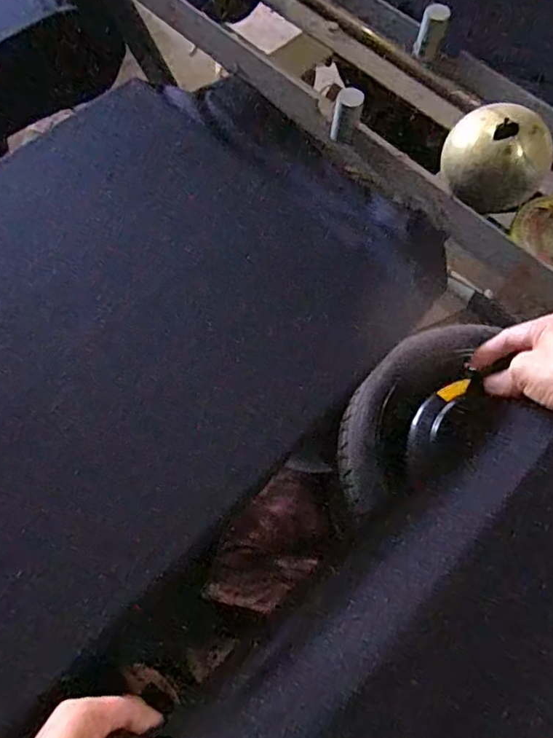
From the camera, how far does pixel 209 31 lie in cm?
61.6

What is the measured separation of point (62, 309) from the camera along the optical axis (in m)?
0.530

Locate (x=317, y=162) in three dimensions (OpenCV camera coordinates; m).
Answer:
(0.043, -0.220, 0.582)

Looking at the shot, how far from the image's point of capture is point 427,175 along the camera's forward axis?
1.771 feet

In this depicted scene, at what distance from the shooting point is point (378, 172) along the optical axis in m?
0.554

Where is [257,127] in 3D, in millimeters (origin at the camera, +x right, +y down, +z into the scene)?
(-22, -267, 602)

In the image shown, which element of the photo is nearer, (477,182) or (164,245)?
(477,182)

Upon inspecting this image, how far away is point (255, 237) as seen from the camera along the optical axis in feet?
1.933

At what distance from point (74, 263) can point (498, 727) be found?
50.8cm

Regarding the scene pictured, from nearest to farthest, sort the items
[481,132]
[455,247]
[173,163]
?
1. [481,132]
2. [455,247]
3. [173,163]

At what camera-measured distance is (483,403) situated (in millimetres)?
510

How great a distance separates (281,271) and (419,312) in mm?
147

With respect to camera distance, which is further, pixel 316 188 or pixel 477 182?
pixel 316 188

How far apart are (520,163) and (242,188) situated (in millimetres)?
274

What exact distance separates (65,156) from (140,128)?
0.086 metres

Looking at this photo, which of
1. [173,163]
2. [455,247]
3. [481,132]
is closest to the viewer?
[481,132]

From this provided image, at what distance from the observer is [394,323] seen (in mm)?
563

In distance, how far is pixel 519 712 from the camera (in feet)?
1.252

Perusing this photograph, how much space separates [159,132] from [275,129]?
0.127m

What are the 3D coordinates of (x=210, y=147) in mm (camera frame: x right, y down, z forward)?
(-73, -245, 602)

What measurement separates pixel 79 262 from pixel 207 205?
0.146 meters

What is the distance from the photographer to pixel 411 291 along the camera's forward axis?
55.8 cm

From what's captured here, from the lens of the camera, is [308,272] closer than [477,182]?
No
